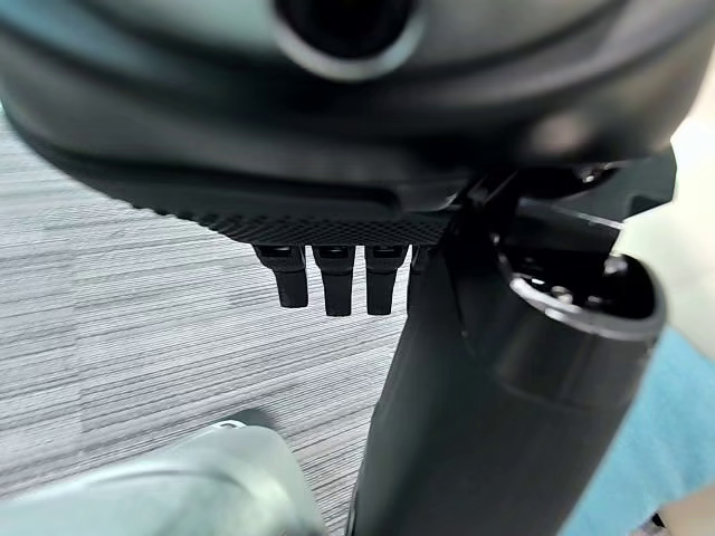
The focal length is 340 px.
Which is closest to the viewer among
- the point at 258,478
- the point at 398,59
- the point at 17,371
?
the point at 398,59

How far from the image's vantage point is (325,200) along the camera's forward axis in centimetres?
6.4

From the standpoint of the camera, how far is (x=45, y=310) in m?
0.538

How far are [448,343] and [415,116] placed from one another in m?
0.041

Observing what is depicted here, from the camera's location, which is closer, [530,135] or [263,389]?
[530,135]

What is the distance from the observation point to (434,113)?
0.051m

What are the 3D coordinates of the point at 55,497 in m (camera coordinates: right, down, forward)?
(-0.140, 0.096, 0.147)

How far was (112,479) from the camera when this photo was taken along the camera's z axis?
161 mm

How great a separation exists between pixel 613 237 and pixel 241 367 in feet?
1.971

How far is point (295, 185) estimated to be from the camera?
0.197 ft

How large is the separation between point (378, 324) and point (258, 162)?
0.607m

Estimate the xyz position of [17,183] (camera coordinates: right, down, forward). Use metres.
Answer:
(-0.625, -0.171, 0.586)

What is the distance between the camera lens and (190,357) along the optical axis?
56.3cm

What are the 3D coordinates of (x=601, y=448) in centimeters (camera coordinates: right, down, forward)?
(4.4, 3.3, 6.6)

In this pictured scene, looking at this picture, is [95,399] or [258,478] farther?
[95,399]

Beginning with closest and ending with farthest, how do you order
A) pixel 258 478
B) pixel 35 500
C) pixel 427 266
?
1. pixel 427 266
2. pixel 35 500
3. pixel 258 478

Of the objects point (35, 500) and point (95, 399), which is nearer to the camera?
point (35, 500)

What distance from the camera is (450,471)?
0.073m

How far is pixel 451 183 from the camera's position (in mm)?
63

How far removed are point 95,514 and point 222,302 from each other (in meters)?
0.490

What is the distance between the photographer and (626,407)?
0.204ft

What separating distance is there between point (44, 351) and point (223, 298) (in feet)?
0.881

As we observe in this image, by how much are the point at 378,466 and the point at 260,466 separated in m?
0.174
